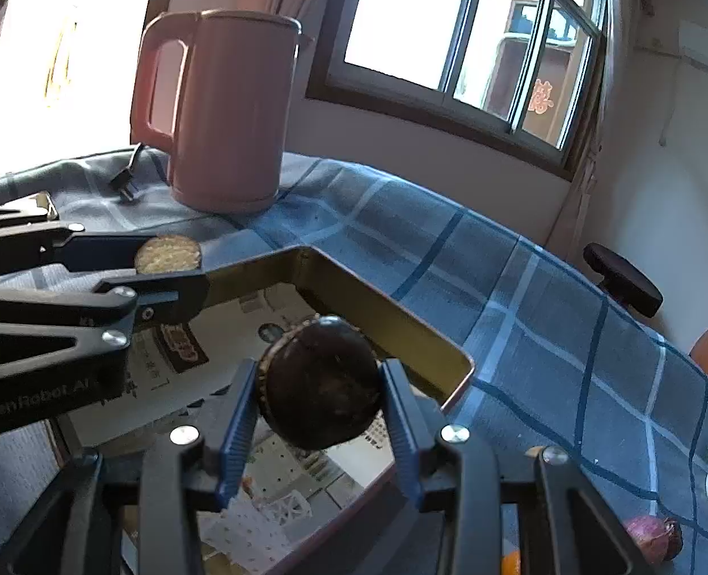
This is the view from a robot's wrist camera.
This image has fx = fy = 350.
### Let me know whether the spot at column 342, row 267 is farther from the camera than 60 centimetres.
no

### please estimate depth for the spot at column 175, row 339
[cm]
18.9

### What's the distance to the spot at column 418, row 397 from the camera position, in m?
0.096

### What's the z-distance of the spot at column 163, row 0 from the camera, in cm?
61.9

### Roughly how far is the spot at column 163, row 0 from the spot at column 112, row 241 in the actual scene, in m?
1.028

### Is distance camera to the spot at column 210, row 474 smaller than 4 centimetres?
no

